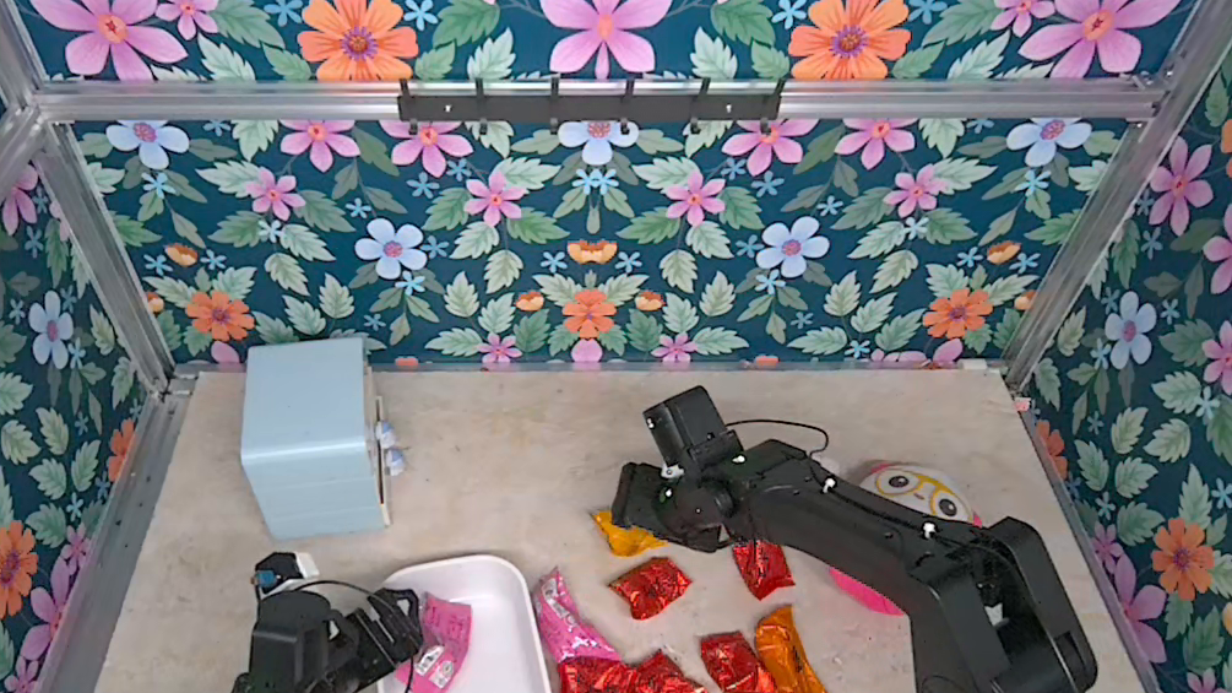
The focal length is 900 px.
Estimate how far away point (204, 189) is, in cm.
104.4
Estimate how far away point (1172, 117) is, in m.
0.954
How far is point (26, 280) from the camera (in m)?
0.979
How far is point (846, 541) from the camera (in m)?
0.637
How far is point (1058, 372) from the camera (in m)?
1.180
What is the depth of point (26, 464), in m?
0.988
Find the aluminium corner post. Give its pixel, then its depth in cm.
(1222, 39), 88.4 cm
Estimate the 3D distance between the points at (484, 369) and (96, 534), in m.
0.537
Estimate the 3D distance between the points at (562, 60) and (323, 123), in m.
0.271
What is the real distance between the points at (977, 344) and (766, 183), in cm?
42.7
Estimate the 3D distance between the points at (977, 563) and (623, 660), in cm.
44.4
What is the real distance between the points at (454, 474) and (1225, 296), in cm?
84.4
